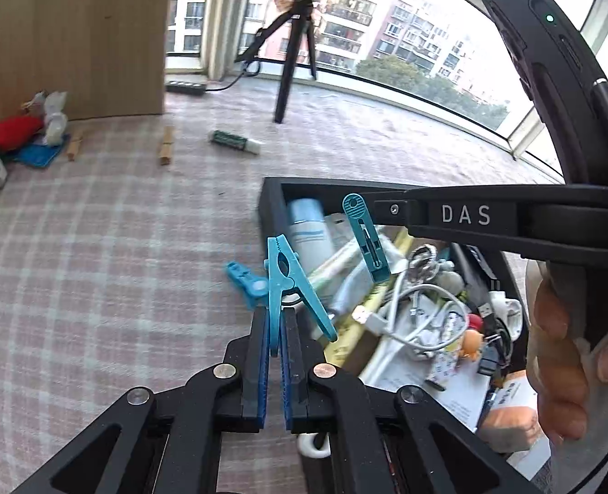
Taking depth into account, the spot at (214, 252) and the blue clothespin @ (286, 283) are 149 mm apart.
The blue clothespin @ (286, 283) appears at a camera distance of 125 mm.
The range from the camera to the spot at (140, 102) is 298 mm.
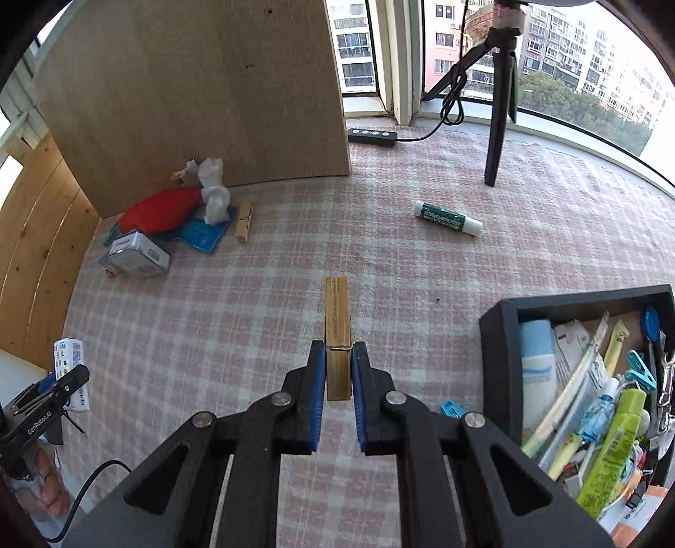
Taking depth into account, the black container @ (501, 337) and the checked cloth @ (421, 295) are 81 mm apart.
The checked cloth @ (421, 295) appears at a camera distance of 216 mm.
The range from the camera to the spot at (443, 251) is 229 mm.
